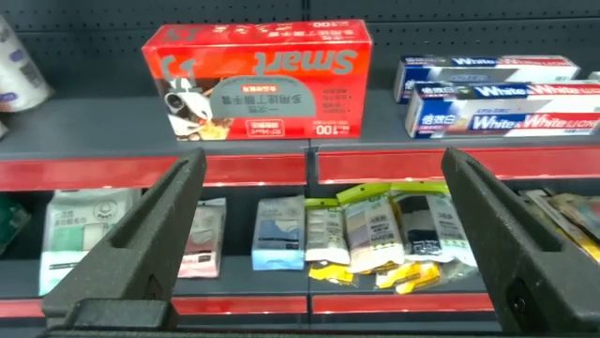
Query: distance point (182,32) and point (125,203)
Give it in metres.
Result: 0.516 metres
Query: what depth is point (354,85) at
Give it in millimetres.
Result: 341 millimetres
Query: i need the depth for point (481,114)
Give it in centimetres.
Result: 37.2 centimetres
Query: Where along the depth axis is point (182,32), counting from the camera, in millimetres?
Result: 338 millimetres
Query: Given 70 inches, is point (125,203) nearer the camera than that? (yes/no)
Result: yes
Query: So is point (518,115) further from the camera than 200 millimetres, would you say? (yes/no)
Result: yes
